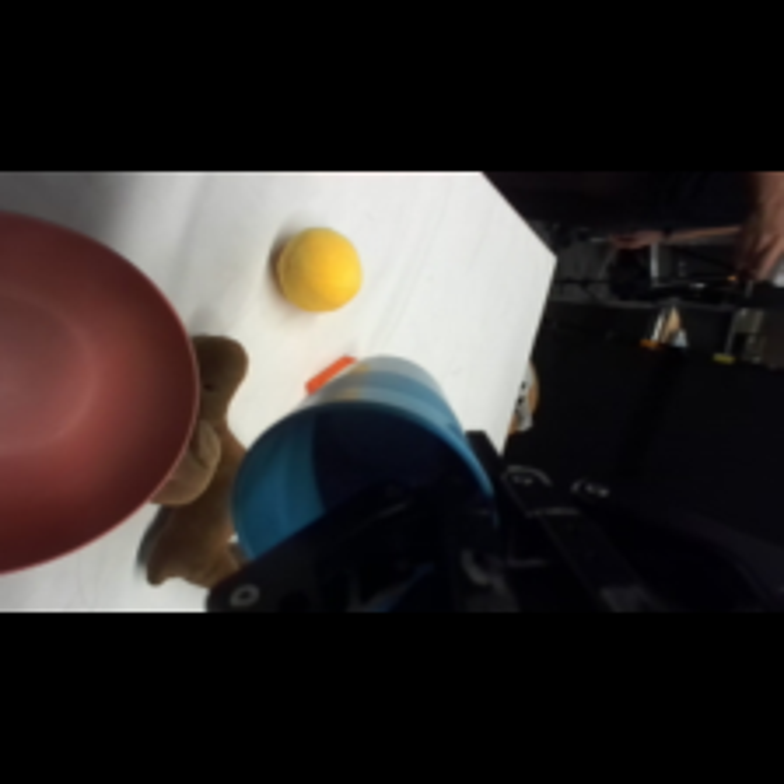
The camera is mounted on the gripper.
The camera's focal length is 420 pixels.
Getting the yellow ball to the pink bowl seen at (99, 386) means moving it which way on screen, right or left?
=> left
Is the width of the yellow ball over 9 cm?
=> no
